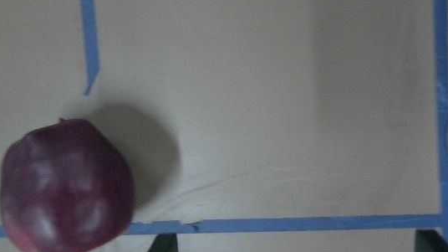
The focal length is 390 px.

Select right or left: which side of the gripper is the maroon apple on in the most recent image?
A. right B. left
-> B. left
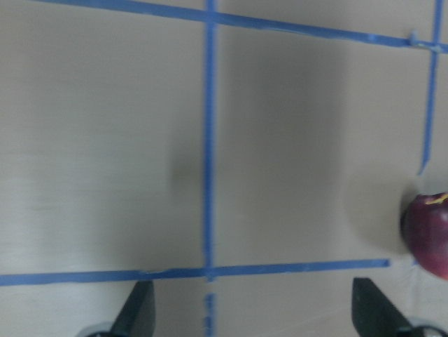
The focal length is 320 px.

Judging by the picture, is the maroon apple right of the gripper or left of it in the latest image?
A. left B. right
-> B. right
